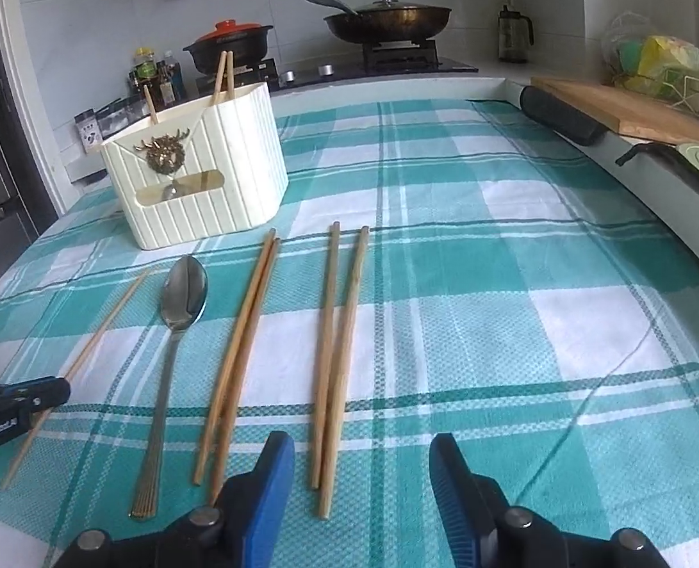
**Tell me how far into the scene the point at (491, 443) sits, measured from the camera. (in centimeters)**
15.9

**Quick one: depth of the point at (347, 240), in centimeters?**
32.1

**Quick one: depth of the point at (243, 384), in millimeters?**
211

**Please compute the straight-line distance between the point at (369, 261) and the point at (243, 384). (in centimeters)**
13.2

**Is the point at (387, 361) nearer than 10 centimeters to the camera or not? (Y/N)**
N

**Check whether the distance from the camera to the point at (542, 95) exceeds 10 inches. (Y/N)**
Y

